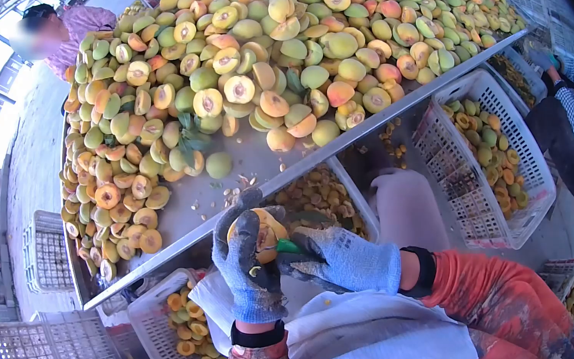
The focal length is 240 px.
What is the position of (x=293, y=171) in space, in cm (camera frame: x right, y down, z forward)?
(1.2, -1.5, 42.8)

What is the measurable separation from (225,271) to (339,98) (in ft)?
1.232

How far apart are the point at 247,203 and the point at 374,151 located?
0.756 m

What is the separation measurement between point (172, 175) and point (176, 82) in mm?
229

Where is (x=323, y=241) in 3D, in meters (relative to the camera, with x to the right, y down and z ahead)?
(0.038, 0.063, 0.235)

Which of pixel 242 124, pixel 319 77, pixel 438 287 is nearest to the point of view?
pixel 438 287

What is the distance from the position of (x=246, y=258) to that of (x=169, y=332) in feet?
2.632

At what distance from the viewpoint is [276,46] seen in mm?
509

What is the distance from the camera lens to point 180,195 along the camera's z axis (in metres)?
0.527

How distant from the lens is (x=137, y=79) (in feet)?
1.520

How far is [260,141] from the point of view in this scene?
0.510 meters

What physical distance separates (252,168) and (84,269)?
68.9 centimetres

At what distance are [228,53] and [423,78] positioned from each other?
455mm

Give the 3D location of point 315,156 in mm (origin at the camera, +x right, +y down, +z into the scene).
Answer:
(52, -43, 432)

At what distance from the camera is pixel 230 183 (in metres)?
0.502

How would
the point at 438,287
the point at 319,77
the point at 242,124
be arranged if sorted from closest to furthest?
the point at 438,287, the point at 319,77, the point at 242,124

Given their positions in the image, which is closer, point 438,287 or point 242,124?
point 438,287

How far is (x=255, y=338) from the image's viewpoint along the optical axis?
223mm

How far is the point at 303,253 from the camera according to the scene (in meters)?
0.240

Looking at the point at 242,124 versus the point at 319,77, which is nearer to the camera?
the point at 319,77

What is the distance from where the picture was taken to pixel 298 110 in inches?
18.24

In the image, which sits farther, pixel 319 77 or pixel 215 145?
pixel 215 145

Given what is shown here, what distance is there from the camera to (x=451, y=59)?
0.425m
